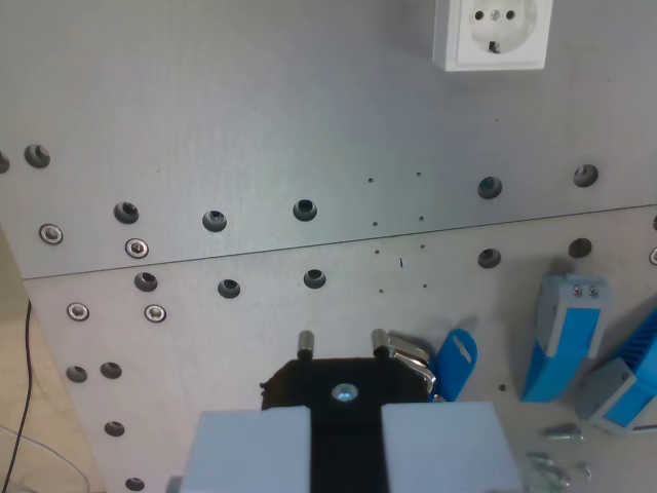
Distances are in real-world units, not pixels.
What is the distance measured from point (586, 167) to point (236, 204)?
0.854ft

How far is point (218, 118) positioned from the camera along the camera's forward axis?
0.44m

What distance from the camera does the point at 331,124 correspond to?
1.455 ft

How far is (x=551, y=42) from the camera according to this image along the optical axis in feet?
1.38

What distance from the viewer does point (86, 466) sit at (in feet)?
6.11

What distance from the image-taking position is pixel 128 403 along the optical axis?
0.56 m

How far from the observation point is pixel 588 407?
53.2cm

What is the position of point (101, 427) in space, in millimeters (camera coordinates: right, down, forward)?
(-209, 154, 575)

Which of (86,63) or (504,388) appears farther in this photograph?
(504,388)

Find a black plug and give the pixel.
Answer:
[344, 382]

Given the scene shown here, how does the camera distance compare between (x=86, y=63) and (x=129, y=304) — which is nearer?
(x=86, y=63)

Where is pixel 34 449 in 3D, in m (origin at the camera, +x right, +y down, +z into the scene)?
(-0.857, 0.551, 1.824)

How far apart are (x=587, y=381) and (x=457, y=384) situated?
127 mm

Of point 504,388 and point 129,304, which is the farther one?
point 504,388

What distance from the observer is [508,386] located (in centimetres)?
55.5

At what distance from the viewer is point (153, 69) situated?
42.6 cm

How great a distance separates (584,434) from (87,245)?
0.47 metres

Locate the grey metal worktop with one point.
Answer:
[257, 92]

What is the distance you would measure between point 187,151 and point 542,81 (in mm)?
254
